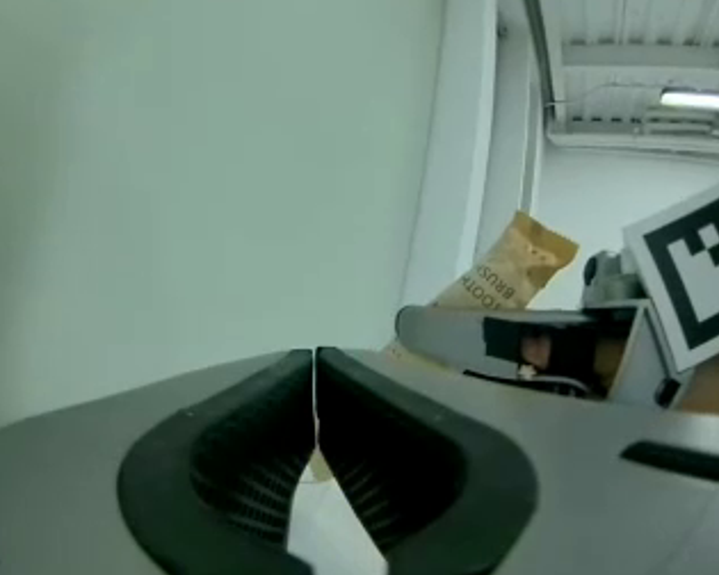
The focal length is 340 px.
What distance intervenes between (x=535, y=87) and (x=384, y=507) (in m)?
3.154

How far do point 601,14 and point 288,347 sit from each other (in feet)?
9.291

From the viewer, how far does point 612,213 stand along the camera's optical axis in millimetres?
3181

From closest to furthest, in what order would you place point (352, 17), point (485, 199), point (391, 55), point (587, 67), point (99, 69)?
point (99, 69) < point (352, 17) < point (391, 55) < point (485, 199) < point (587, 67)

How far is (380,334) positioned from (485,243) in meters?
1.103

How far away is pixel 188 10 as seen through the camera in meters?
0.318

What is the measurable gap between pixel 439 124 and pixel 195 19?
890 mm

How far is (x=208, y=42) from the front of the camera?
1.186 ft

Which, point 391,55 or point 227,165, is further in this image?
point 391,55

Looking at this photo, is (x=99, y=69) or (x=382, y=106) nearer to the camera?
(x=99, y=69)

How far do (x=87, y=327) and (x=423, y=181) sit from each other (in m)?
0.990

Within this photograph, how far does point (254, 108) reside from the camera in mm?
467

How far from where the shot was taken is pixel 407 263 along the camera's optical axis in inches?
43.89

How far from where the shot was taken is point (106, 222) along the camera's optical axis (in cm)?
33.4

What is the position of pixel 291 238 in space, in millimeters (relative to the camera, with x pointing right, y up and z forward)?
(-126, 88, 623)

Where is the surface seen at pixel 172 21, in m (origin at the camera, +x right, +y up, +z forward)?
(-0.237, 0.329, 0.308)

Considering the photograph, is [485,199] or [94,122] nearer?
[94,122]

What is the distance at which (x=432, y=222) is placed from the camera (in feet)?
3.546

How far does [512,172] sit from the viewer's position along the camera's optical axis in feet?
5.914

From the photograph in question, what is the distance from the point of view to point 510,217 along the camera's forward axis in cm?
182.6

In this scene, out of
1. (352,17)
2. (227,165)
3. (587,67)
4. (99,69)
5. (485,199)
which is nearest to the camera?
(99,69)

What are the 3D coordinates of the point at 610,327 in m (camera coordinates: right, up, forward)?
(0.110, -0.022, 0.141)

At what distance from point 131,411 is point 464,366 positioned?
0.156 m
